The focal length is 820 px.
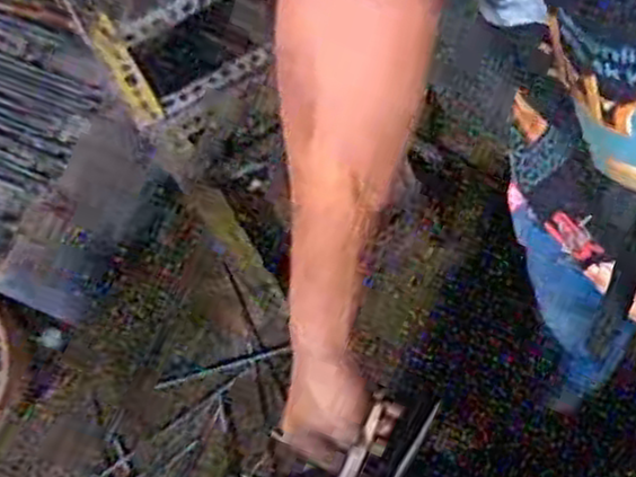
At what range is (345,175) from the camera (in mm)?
471

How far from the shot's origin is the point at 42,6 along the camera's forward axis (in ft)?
4.152

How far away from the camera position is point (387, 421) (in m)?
0.624

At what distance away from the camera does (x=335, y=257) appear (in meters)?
0.503

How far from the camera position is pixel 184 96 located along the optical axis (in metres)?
0.973

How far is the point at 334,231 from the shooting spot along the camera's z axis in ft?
1.620

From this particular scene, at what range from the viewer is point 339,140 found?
456mm

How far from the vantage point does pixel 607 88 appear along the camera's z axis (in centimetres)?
30.7

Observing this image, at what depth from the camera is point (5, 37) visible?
4.117 ft
